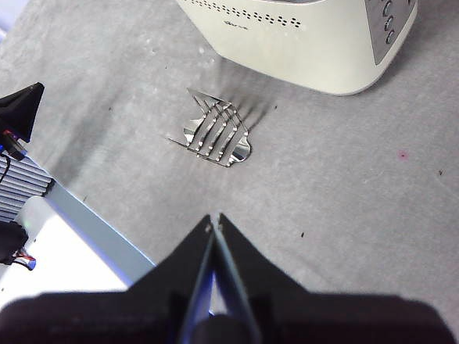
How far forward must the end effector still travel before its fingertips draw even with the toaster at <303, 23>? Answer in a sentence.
The toaster at <303, 23> lies ahead of the gripper tips, along the gripper axis, by 0.219 m.

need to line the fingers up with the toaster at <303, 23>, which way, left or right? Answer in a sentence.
To line up with the toaster at <303, 23>, the gripper must shift right.

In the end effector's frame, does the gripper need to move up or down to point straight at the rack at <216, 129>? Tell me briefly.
It's down.

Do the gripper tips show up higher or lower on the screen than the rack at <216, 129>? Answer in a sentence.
In the image, the gripper tips appear lower than the rack at <216, 129>.

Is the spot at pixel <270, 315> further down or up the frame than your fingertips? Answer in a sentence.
The spot at pixel <270, 315> is further down in the frame.

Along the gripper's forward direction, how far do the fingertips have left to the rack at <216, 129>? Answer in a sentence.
The forward distance from the fingertips along the gripper's axis to the rack at <216, 129> is 0.360 m.

